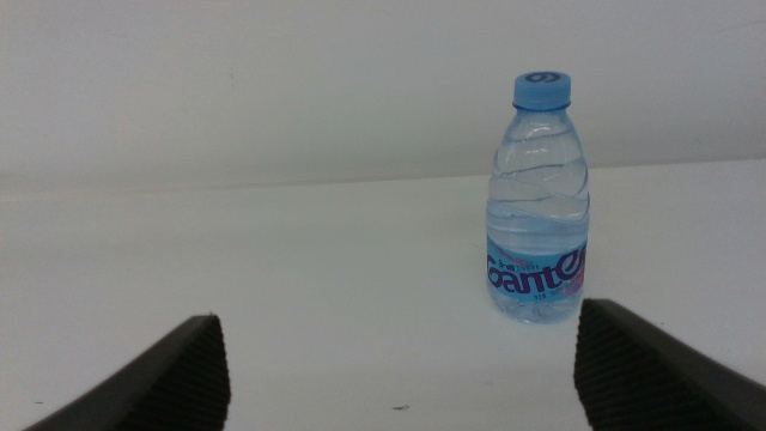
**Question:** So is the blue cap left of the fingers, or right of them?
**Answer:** right

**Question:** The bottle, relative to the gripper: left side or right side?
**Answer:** right

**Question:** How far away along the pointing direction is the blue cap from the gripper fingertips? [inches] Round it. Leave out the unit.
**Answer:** 8

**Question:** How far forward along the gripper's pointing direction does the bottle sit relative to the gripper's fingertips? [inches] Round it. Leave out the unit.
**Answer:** 8

